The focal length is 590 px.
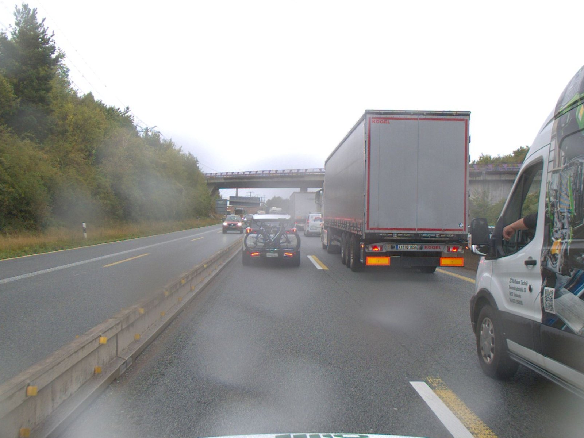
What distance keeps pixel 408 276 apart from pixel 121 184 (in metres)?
36.3

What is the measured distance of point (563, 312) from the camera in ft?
14.4

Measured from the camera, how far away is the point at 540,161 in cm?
489

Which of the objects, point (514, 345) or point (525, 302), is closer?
point (525, 302)

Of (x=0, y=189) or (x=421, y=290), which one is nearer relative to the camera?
(x=421, y=290)

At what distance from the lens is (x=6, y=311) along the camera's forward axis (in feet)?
30.2

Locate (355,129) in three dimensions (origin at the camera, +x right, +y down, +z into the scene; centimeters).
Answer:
(152, -205, 1413)

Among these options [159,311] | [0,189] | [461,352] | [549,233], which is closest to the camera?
[549,233]

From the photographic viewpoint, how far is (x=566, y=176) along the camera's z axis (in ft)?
14.6

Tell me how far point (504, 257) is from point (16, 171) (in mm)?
25749

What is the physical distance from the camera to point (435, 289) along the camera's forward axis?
13.2m

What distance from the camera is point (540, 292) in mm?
4839

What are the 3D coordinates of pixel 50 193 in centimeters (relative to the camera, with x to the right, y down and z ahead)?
(-1381, -141, 3371)

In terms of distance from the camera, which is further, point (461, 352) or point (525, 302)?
point (461, 352)

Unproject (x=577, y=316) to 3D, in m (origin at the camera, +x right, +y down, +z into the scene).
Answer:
(2.03, 0.66, 4.19)

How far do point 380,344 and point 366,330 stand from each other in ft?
2.67

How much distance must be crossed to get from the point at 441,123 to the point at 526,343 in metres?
9.62

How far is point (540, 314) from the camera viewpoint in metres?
4.84

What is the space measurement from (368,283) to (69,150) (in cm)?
3139

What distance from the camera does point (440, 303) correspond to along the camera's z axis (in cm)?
1077

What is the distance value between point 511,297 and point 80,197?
114 ft

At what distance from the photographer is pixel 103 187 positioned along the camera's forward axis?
141ft

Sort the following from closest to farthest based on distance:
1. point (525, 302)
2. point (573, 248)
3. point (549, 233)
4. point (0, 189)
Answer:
point (573, 248) → point (549, 233) → point (525, 302) → point (0, 189)
